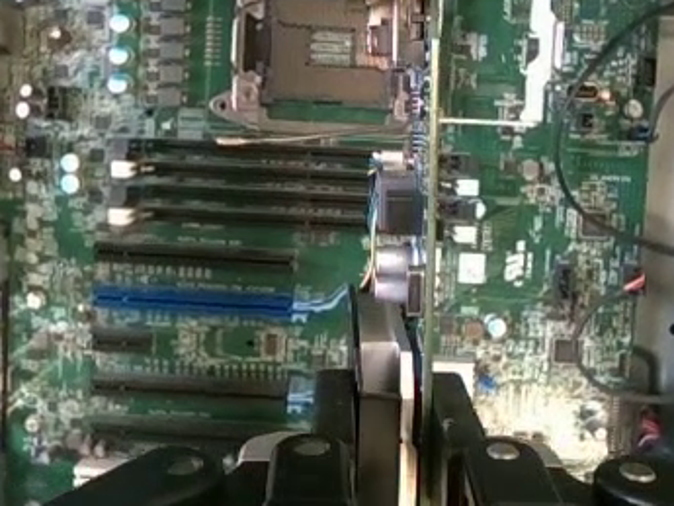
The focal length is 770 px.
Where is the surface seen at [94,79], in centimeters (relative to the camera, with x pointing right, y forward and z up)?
(-10.8, 33.6, 7.8)

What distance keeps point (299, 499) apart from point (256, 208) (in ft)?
0.822

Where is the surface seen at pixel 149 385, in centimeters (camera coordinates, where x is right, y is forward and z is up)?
(-8.4, 34.9, -5.9)

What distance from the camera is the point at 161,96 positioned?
1.092ft

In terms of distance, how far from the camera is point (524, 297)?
0.347m

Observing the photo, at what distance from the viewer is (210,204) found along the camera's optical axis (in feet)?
1.121

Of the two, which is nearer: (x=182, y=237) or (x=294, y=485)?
(x=294, y=485)

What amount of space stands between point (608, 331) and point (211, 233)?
0.183m

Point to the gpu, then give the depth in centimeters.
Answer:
(528, 159), 33.7 centimeters

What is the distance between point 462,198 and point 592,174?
0.196 feet

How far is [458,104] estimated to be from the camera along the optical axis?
333 mm

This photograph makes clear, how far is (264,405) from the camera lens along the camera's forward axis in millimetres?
356

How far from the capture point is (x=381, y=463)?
13.9cm

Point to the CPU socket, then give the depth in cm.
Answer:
(311,42), 33.0 cm

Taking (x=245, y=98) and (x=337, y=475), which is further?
(x=245, y=98)

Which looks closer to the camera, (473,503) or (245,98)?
(473,503)

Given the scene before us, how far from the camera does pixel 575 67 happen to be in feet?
1.077

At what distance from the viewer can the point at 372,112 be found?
13.14 inches

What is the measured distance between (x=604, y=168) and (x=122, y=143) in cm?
21.4
